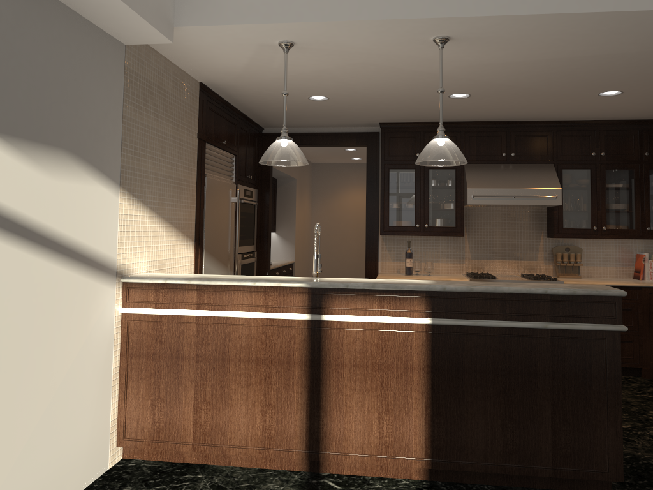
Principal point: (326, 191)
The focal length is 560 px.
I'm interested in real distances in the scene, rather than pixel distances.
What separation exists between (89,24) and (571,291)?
296 centimetres

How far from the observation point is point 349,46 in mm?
3695

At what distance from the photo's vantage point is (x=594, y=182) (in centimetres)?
593

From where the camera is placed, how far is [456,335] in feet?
10.2

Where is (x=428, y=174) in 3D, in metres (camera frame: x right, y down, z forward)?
(1.11, -0.19, 6.17)

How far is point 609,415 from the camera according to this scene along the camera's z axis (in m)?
2.98

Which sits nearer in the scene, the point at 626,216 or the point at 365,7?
the point at 365,7

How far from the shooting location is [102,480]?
3099 mm

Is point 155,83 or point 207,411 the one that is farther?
point 155,83

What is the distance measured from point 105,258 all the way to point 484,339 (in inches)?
85.4

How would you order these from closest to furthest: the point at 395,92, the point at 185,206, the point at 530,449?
the point at 530,449, the point at 185,206, the point at 395,92

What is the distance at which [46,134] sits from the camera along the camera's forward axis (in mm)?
2654

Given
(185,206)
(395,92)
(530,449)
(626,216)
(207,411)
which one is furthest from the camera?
(626,216)

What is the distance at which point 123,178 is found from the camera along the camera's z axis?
3.39 m

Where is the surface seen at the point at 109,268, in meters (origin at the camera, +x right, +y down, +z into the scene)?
(-1.25, 0.44, 3.23)

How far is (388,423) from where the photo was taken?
10.3 feet

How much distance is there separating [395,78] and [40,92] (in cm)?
267

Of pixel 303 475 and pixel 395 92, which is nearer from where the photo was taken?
pixel 303 475

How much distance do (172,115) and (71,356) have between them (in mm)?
1873

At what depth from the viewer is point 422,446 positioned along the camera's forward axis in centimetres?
310

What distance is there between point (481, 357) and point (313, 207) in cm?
721

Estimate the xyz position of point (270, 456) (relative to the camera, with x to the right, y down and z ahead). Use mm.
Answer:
(-317, 1503, 3197)

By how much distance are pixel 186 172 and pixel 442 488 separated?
2.79 meters
